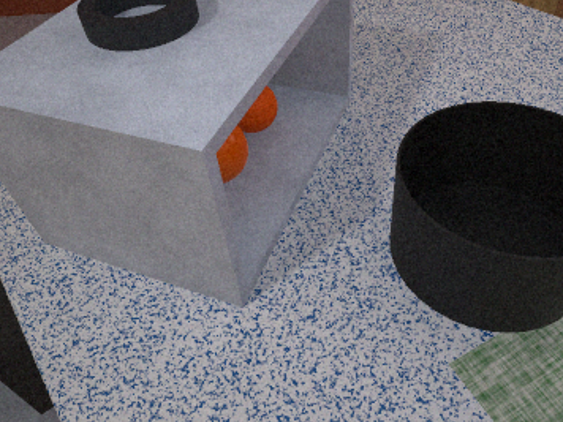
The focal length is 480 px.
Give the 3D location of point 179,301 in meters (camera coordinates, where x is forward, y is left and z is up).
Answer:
(0.491, 0.102, -0.091)

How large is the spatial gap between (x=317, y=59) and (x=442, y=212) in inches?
10.83

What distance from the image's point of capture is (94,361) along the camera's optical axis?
456mm

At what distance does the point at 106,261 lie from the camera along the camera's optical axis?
1.732 ft

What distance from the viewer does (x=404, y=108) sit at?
673 millimetres

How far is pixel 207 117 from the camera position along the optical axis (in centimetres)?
35.3

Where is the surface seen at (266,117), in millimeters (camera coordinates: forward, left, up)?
(604, 19, 118)

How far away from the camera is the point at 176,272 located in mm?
480

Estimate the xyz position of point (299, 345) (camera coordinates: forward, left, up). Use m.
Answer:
(0.448, -0.017, -0.124)

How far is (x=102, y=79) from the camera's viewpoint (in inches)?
15.76

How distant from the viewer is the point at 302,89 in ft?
2.290

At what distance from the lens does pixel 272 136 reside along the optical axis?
0.630 m

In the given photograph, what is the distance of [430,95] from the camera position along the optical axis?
68.8cm
